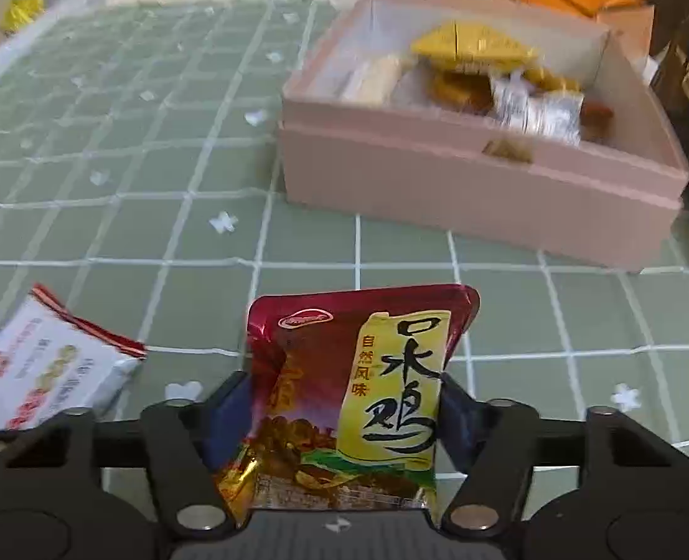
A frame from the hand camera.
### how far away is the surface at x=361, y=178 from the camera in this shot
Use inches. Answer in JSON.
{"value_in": 8.7}

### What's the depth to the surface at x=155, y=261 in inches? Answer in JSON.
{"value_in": 8.8}

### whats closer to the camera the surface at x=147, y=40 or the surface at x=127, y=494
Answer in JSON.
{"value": "surface at x=127, y=494"}

